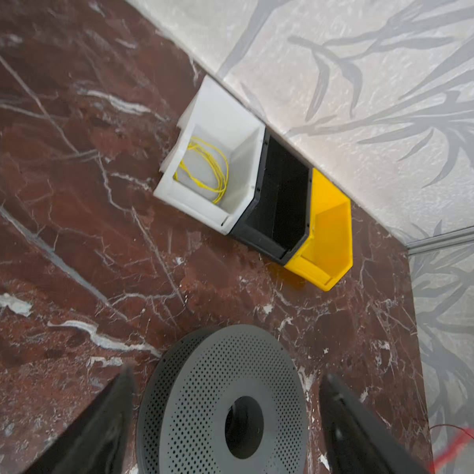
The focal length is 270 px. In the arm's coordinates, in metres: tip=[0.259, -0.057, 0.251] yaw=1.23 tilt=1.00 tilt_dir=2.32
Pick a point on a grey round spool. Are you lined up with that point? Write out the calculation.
Grey round spool: at (239, 364)
Going straight down, the gripper lands at: (86, 365)
Error right in the image ≈ 0.148 m
Error up in the image ≈ -0.002 m
Image right, in the arm's axes = (cos(yaw), sin(yaw)) = (cos(1.23), sin(1.23)) = (0.334, 0.942)
Image up, in the arm's axes = (-sin(yaw), cos(yaw)) = (-0.942, 0.334)
Move = error right · image right + error up · image up = 0.148 · (0.334, 0.942) + (-0.002) · (-0.942, 0.334) = (0.051, 0.139) m
New position = tip + move = (0.259, -0.057) + (0.051, 0.139) = (0.310, 0.082) m
Distance to move = √(0.051² + 0.139²) = 0.148 m
Lined up (within 0.02 m)? 0.148 ≥ 0.02, so no
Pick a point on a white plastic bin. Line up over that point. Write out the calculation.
White plastic bin: at (215, 119)
Going straight down, the gripper lands at: (86, 365)
Error right in the image ≈ 0.129 m
Error up in the image ≈ 0.345 m
Image right, in the arm's axes = (cos(yaw), sin(yaw)) = (cos(1.23), sin(1.23)) = (0.334, 0.942)
Image up, in the arm's axes = (-sin(yaw), cos(yaw)) = (-0.942, 0.334)
Move = error right · image right + error up · image up = 0.129 · (0.334, 0.942) + 0.345 · (-0.942, 0.334) = (-0.282, 0.237) m
New position = tip + move = (0.259, -0.057) + (-0.282, 0.237) = (-0.023, 0.180) m
Distance to move = √((-0.282)² + 0.237²) = 0.368 m
Lined up before moving (within 0.02 m)? 0.368 ≥ 0.02, so no
